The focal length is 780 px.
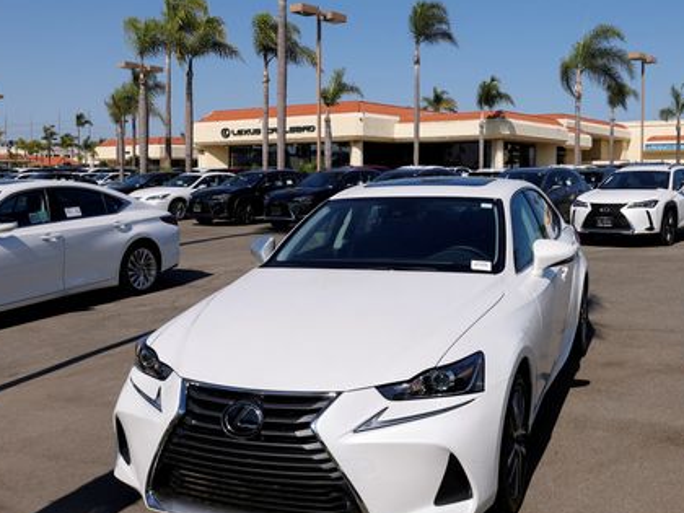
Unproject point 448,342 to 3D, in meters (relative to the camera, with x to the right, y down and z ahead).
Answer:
(0.48, 0.39, 3.49)

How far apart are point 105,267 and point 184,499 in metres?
6.58

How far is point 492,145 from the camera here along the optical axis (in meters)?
50.1

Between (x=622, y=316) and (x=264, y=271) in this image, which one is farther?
(x=622, y=316)

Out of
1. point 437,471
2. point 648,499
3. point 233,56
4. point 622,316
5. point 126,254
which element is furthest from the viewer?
point 233,56

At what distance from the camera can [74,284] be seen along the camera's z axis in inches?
360

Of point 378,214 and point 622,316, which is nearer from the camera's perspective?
point 378,214

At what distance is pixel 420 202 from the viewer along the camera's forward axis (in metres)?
5.33

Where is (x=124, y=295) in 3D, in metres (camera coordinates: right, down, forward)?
(-2.77, 0.49, 10.20)

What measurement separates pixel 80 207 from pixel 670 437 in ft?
23.5

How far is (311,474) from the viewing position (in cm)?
316

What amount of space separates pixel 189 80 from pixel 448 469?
4154 centimetres

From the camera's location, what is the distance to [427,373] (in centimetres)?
331

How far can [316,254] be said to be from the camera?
5068 mm

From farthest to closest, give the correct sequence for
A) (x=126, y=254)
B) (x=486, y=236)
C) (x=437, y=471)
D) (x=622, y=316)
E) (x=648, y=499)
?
(x=126, y=254) → (x=622, y=316) → (x=486, y=236) → (x=648, y=499) → (x=437, y=471)

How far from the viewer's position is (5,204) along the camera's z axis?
28.1ft

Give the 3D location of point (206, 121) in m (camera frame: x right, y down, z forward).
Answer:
(-9.70, -9.76, 56.11)

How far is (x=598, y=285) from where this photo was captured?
34.0 ft

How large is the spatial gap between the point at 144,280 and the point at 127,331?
2289 millimetres

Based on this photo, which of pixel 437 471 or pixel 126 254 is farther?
pixel 126 254

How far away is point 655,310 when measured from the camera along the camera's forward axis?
8.59 m

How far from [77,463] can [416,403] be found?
2.45 m

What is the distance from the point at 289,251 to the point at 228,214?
56.6ft
